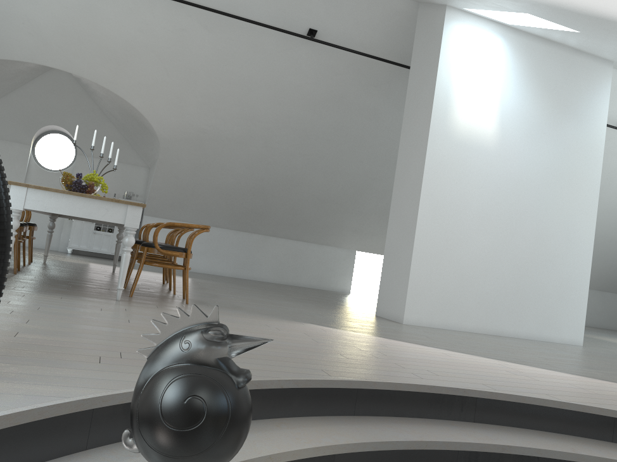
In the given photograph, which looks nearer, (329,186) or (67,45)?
(67,45)

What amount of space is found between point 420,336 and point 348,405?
2752 mm

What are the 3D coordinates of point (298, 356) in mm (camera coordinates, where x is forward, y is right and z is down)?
(3247, -57, 719)

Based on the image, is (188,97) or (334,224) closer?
(188,97)

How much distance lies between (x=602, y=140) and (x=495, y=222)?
2.06 metres

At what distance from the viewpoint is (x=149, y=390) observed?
1485 millimetres

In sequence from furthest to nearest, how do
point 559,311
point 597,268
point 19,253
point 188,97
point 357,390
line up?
1. point 597,268
2. point 188,97
3. point 559,311
4. point 19,253
5. point 357,390

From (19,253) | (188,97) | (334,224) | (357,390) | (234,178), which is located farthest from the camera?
(334,224)

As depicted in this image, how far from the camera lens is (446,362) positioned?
12.9ft

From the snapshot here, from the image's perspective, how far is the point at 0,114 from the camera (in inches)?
387

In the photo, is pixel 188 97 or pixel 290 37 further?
pixel 188 97

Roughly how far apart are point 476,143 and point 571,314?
256 centimetres

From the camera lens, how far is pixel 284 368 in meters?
2.85

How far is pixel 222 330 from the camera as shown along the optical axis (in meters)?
1.56

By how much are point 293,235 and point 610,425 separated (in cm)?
842

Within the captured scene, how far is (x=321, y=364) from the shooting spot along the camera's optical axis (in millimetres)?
3119

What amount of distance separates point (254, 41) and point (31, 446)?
22.2ft

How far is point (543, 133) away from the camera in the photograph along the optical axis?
7153 millimetres

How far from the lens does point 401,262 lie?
6710 millimetres

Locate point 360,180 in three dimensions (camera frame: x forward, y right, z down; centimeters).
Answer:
(1010, 93, -91)

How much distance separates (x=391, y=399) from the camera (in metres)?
2.92

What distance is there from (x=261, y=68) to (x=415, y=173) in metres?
2.85

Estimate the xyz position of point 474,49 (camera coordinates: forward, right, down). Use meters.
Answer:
(6.80, 2.03, -2.23)
